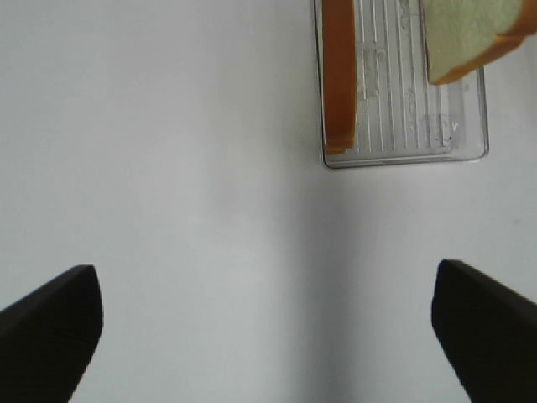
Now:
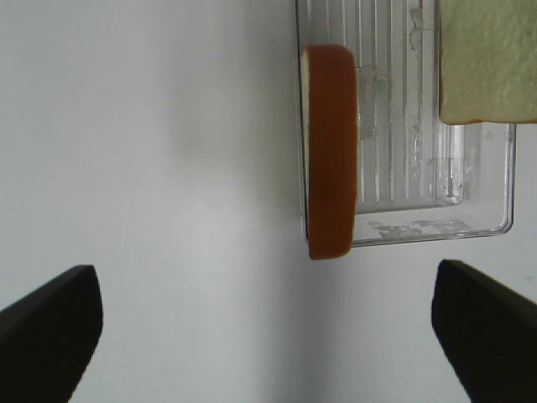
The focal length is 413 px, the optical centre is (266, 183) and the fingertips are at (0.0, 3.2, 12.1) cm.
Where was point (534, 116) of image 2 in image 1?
[487, 46]
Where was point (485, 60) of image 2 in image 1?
[453, 20]
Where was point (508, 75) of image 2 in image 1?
[468, 24]
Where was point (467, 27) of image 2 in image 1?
[440, 2]
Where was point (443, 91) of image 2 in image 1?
[429, 59]
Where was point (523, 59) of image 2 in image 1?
[475, 8]
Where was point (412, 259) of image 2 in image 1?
[412, 198]
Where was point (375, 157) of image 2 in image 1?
[378, 113]
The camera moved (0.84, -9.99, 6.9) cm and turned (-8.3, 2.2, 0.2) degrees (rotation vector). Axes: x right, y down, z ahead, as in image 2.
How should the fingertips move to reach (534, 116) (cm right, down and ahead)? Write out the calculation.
Same point in image 1: (487, 46)
Lens distortion: small
With the camera's turn undone = (487, 46) rotated by (8.3, -2.2, -0.2) degrees = (479, -21)
Disparity in y = -21 − 116 = -137 px
Pixels from centre = -21 − 183 = -204 px
Depth = (focal length × move down − pixels from centre × move ahead) ÷ disparity = (413 × (-9.99) − (-204) × 6.9) ÷ (-137) = (-4125.87 − (-1407.6)) ÷ (-137) = -2718.27 ÷ (-137) = 19.8 cm
Right of the camera ≈ 12.6 cm
Down from the camera ≈ -3.2 cm
Offset = (right, down, depth) − fingertips = (12.6, -3.2, 19.8) − (0.0, 3.2, 12.1) = (12.6, -6.4, 7.7) cm
Between the fingers? no
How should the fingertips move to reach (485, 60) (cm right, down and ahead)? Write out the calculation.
Same point in image 1: (453, 20)
Lens distortion: small
With the camera's turn undone = (453, 20) rotated by (8.3, -2.2, -0.2) degrees = (446, -51)
Disparity in y = -51 − 60 = -111 px
Pixels from centre = -51 − 183 = -234 px
Depth = (focal length × move down − pixels from centre × move ahead) ÷ disparity = (413 × (-9.99) − (-234) × 6.9) ÷ (-111) = (-4125.87 − (-1614.6)) ÷ (-111) = -2511.27 ÷ (-111) = 22.6 cm
Right of the camera = (x − centre x) × depth ÷ focal length = (485 − 266) × 22.6 ÷ 413 = 12.0 cm
Down from the camera = (y − centre y) × depth ÷ focal length = (60 − 183) × 22.6 ÷ 413 = -6.7 cm
Offset = (right, down, depth) − fingertips = (12.0, -6.7, 22.6) − (0.0, 3.2, 12.1) = (12.0, -9.9, 10.5) cm
Between the fingers? no
